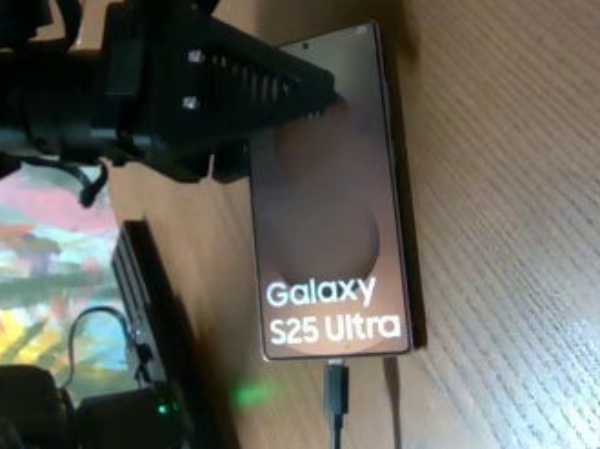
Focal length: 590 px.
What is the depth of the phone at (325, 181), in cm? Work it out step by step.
True size ≈ 16.2 cm
Edge pixels: (316, 38), (338, 357)
Size in the image = √((338 − 316)² + (357 − 38)²) = 320 px
Distance from the camera = focal length × true size ÷ size in the image = 590 × 16.2 ÷ 320 = 29.9 cm
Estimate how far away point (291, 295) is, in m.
0.30
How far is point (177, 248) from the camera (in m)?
0.51
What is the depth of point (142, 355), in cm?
48.6
